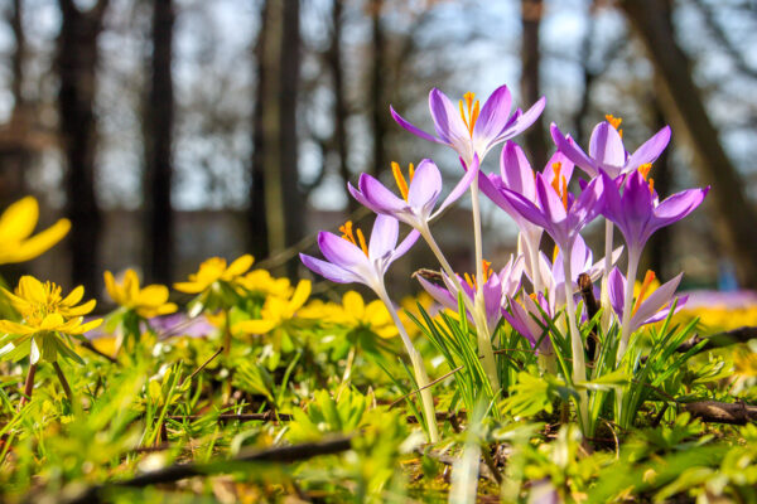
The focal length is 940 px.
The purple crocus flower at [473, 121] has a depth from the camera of 30 cm.
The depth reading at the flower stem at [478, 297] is 29 cm.
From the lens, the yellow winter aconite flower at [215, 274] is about 41 cm away.
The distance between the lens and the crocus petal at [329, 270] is 29 cm.
